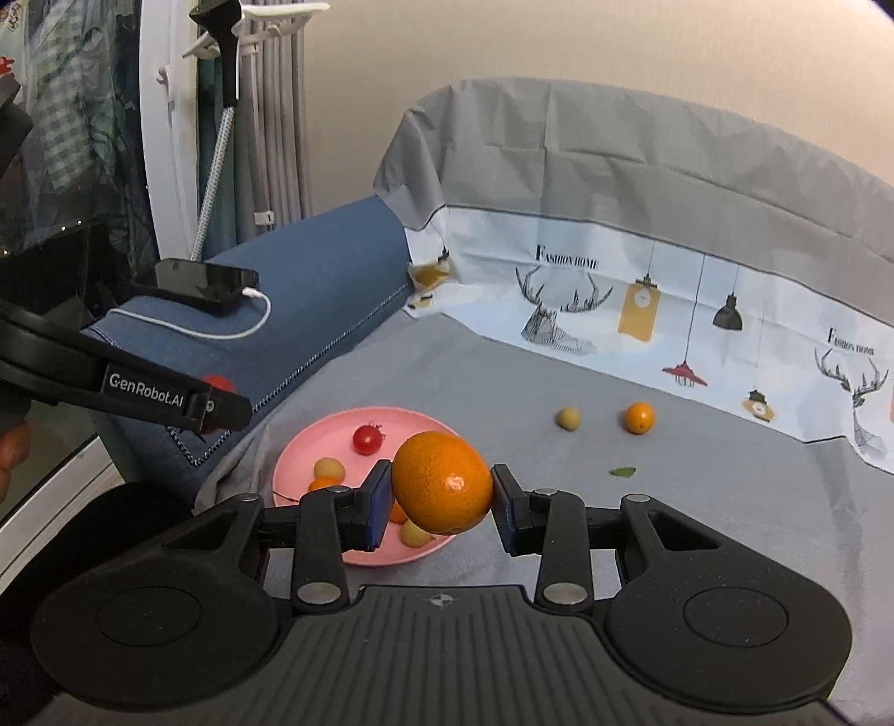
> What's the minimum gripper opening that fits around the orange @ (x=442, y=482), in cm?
~3.0 centimetres
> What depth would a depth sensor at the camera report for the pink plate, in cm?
~43.7 centimetres
